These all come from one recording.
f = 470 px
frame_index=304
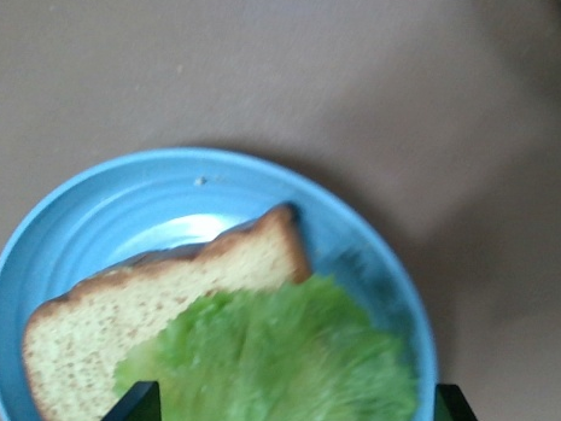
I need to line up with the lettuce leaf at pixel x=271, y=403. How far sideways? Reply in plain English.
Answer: Probably 0.5in left.
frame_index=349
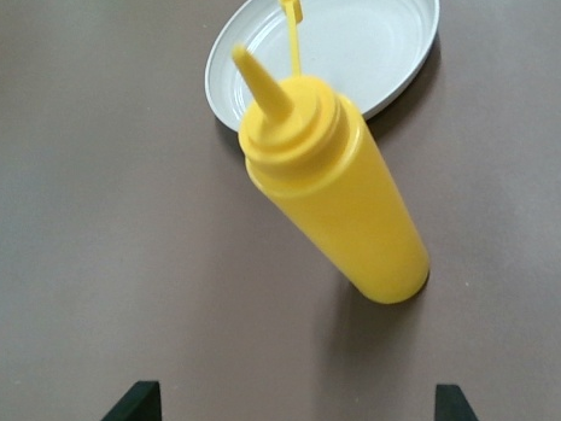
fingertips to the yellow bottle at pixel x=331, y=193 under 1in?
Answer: No
